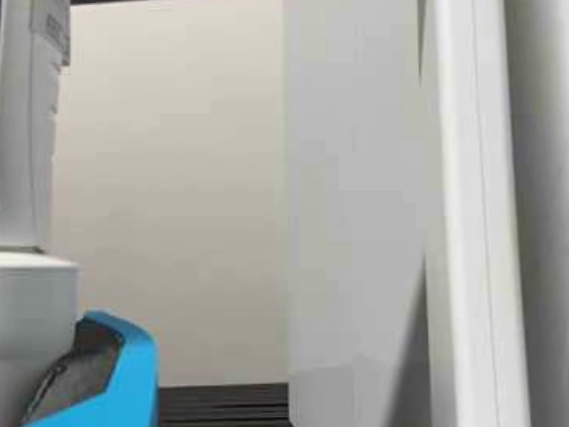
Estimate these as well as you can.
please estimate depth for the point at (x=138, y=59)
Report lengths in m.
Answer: 0.909
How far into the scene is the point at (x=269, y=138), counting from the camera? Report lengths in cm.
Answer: 91.6
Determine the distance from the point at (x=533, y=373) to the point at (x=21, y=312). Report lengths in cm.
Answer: 20.8
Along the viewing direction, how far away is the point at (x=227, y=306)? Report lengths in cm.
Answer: 93.6
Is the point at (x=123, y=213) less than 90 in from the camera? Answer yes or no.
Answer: Yes.
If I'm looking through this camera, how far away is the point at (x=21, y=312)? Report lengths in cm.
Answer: 10.3
